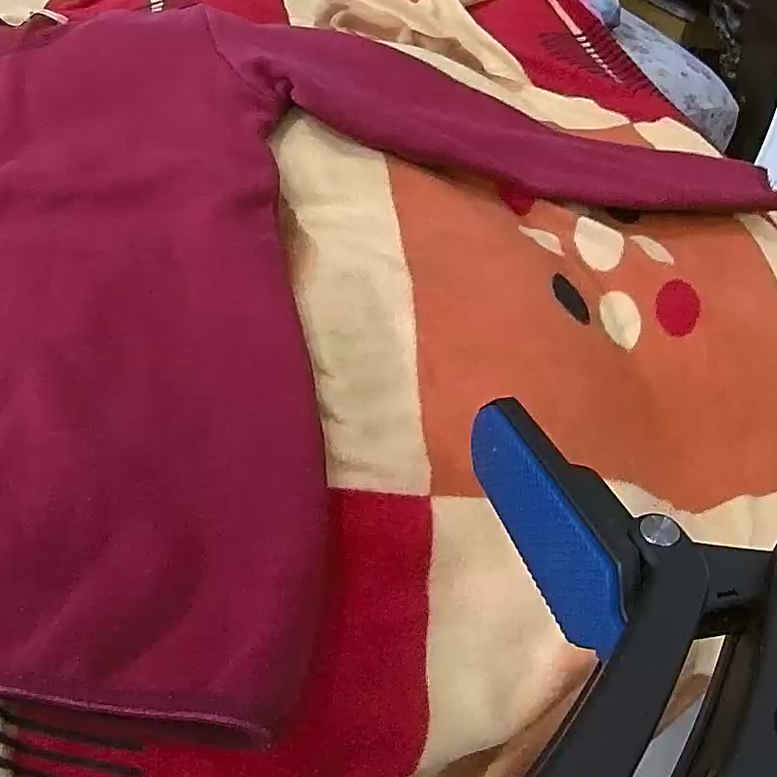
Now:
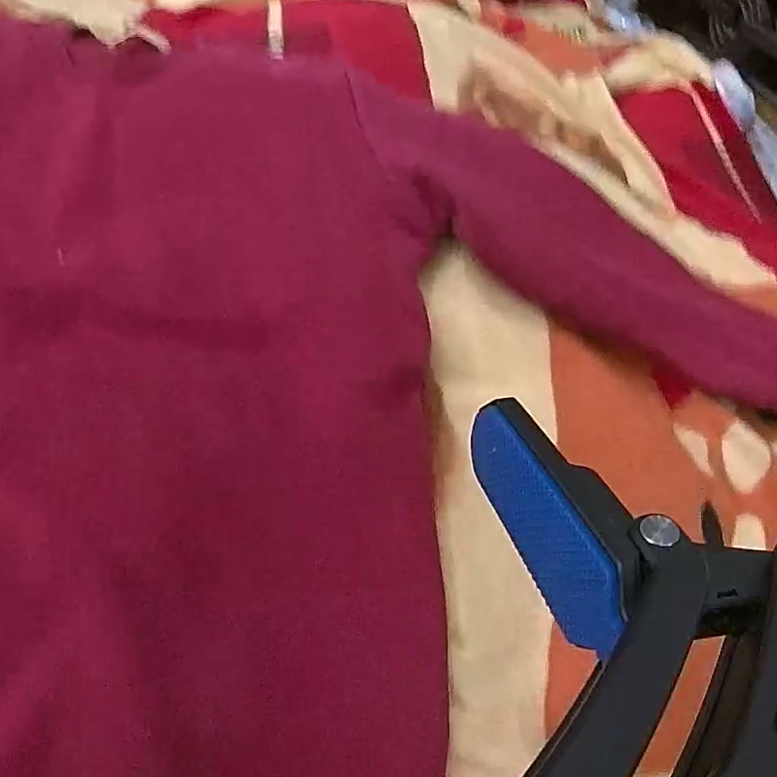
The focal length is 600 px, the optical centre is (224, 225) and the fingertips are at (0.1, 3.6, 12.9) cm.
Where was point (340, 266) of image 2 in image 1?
[205, 138]
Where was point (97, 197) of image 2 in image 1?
[17, 133]
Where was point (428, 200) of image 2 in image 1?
[270, 83]
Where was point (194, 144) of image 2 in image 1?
[88, 79]
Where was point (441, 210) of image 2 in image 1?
[281, 87]
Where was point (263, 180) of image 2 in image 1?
[142, 93]
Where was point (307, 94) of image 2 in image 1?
[172, 29]
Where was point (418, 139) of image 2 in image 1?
[262, 44]
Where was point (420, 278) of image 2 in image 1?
[269, 138]
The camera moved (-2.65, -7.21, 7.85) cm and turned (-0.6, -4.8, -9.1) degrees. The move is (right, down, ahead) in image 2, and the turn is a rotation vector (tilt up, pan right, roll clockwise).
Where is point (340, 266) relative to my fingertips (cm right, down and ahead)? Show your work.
Same point in image 1: (205, 138)
Lens distortion: small
Corrected for the turn = (205, 138) rotated by (0.6, 4.8, 9.1) degrees = (270, 134)
Disparity in y = 134 - 266 = -132 px
Pixels from centre = 134 - 225 = -91 px
Depth = (focal length * move down - pixels from centre * move ahead) / disparity = (600 * (-7.21) - (-91) * 7.85) / (-132) = (-4326 - (-714.35)) / (-132) = -3611.65 / (-132) = 27.4 cm
Right of the camera = (x - centre x) * depth / focal length = (340 - 224) * 27.4 / 600 = 5.3 cm
Down from the camera = (y - centre y) * depth / focal length = (266 - 225) * 27.4 / 600 = 1.9 cm
Offset = (right, down, depth) - fingertips = (5.3, 1.9, 27.4) - (0.1, 3.6, 12.9) = (5.2, -1.7, 14.5) cm
Between the fingers? no
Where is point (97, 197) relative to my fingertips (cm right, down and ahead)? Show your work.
Same point in image 1: (17, 133)
Lens distortion: too large to triangulate
Depth ≈ 31.2 cm
Right of the camera = (x - centre x) * depth / focal length = (97 - 224) * 31.2 / 600 = -6.6 cm
Down from the camera = (y - centre y) * depth / focal length = (197 - 225) * 31.2 / 600 = -1.5 cm
Offset = (right, down, depth) - fingertips = (-6.6, -1.5, 31.2) - (0.1, 3.6, 12.9) = (-6.7, -5.1, 18.3) cm
Between the fingers? no
